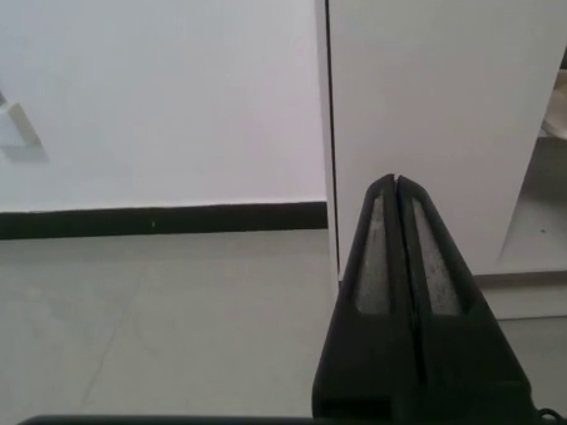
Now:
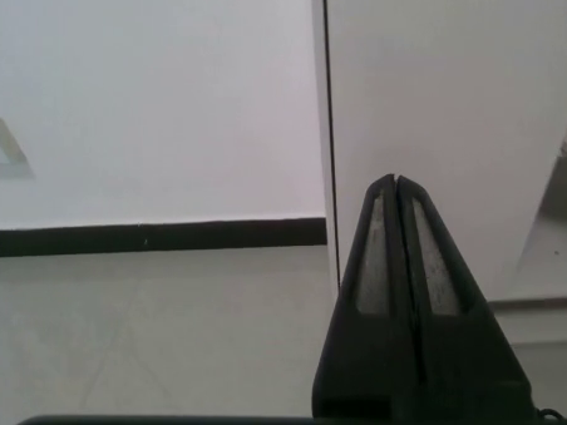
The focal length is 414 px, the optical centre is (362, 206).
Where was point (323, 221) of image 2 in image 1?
[323, 205]
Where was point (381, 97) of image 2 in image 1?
[374, 74]
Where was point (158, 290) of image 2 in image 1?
[165, 269]
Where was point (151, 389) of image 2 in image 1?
[159, 359]
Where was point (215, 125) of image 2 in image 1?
[220, 111]
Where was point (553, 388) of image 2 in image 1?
[542, 363]
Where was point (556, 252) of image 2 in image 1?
[542, 231]
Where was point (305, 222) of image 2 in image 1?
[306, 206]
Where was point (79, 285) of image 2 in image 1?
[90, 265]
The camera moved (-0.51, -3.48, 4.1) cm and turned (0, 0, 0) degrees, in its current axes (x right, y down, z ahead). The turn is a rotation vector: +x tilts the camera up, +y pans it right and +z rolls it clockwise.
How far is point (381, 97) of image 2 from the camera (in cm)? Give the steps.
In image 1: (374, 74)
Lens distortion: small
Corrected for the turn = (374, 74) rotated by (0, 0, 0) degrees = (374, 74)
Parallax in y = 74 - 97 = -23 px
Pixels from centre = 74 - 206 = -132 px
Depth = (focal length * move down - pixels from centre * move ahead) / parallax = (414 * (-3.48) - (-132) * 4.1) / (-23) = (-1440.72 - (-541.2)) / (-23) = -899.52 / (-23) = 39.1 cm
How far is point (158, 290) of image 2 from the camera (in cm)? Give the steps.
In image 1: (165, 269)
Lens distortion: small
Corrected for the turn = (165, 269) rotated by (0, 0, 0) degrees = (165, 269)
Parallax in y = 269 - 290 = -21 px
Pixels from centre = 269 - 206 = 63 px
Depth = (focal length * move down - pixels from centre * move ahead) / parallax = (414 * (-3.48) - 63 * 4.1) / (-21) = (-1440.72 - 258.3) / (-21) = -1699.02 / (-21) = 80.9 cm
